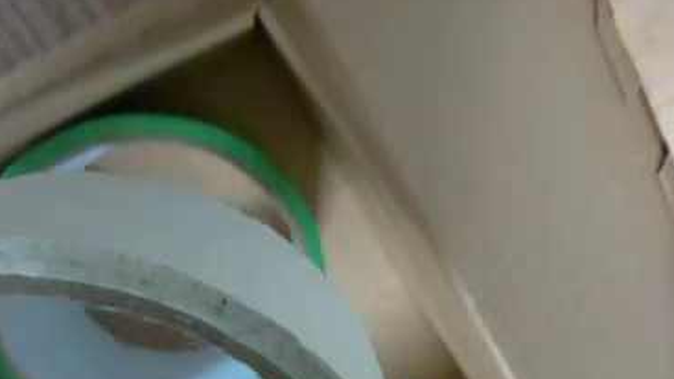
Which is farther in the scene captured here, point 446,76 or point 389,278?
point 389,278

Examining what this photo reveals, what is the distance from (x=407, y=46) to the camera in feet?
0.432

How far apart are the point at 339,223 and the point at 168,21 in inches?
3.42

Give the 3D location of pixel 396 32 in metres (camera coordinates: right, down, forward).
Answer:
(0.013, -0.034, 0.130)

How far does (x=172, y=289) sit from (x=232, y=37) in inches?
5.71

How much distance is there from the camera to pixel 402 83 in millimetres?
128

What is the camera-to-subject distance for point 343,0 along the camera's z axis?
0.121 meters

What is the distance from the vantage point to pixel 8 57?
19.0 centimetres

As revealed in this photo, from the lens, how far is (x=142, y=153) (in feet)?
0.649

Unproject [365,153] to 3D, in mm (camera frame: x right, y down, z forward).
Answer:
(6, -7, 122)

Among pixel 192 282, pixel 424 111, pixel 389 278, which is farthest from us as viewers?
pixel 389 278

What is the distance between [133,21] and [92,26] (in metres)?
0.012

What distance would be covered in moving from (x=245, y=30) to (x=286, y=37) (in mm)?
85

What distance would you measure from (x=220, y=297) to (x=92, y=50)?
0.151 metres

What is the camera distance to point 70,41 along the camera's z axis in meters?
0.191

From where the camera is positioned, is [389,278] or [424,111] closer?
[424,111]

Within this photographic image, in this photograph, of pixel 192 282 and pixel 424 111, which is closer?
pixel 192 282

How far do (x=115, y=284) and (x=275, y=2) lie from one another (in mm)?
69

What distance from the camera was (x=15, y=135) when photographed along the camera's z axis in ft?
0.627

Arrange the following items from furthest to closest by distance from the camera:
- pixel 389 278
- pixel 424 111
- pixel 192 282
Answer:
pixel 389 278, pixel 424 111, pixel 192 282

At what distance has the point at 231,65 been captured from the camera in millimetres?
198

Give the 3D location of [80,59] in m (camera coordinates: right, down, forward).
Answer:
(-0.080, -0.041, 0.192)

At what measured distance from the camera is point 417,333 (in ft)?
0.731
